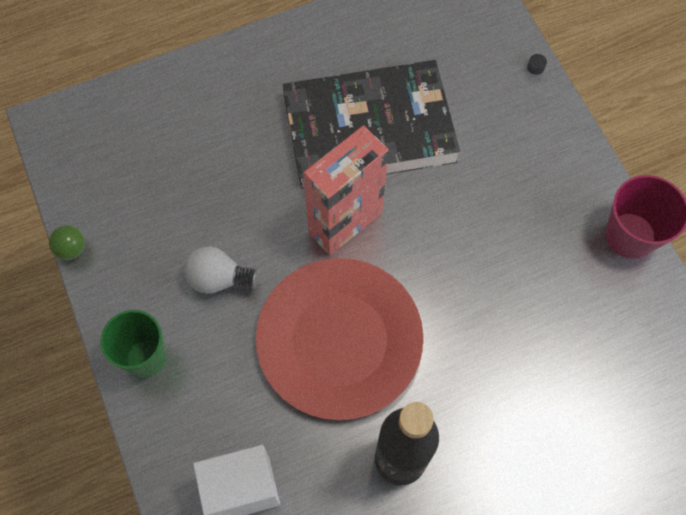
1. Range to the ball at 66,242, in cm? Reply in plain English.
105.9 centimetres, roughly.
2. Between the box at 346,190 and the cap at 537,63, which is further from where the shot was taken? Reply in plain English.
The cap, by depth.
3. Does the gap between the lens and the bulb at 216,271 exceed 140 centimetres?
No.
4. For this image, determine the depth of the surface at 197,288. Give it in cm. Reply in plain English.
About 104.5 centimetres from the camera.
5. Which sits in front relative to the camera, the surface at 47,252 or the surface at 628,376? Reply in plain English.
The surface at 628,376 is in front.
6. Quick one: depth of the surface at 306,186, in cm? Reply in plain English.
Looks like 97.8 centimetres.
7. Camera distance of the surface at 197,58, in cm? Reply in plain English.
Estimated at 120.4 centimetres.
